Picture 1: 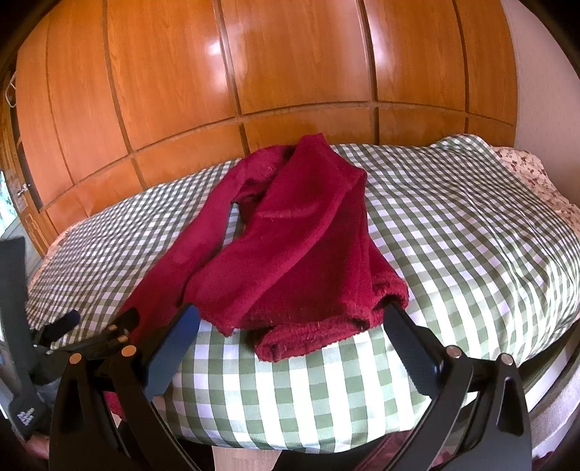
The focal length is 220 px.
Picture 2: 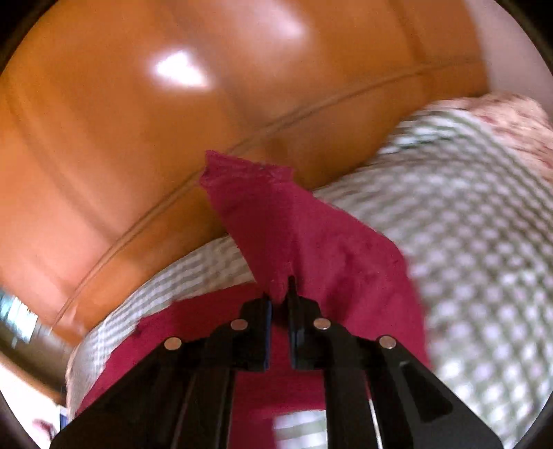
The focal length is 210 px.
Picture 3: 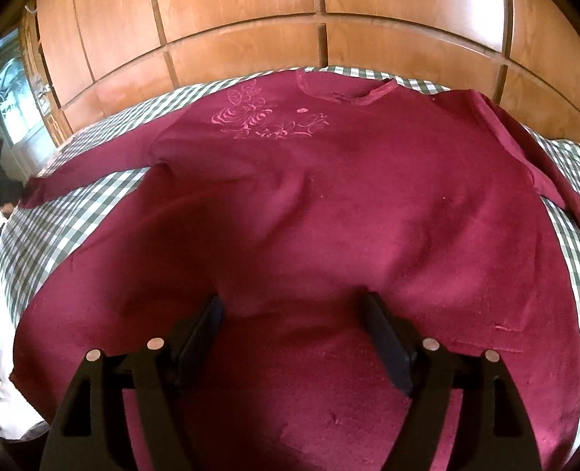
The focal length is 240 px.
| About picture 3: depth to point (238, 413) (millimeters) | 73 |
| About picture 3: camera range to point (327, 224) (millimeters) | 125 |
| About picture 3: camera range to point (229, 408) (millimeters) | 74 |
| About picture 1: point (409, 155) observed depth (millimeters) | 450 |
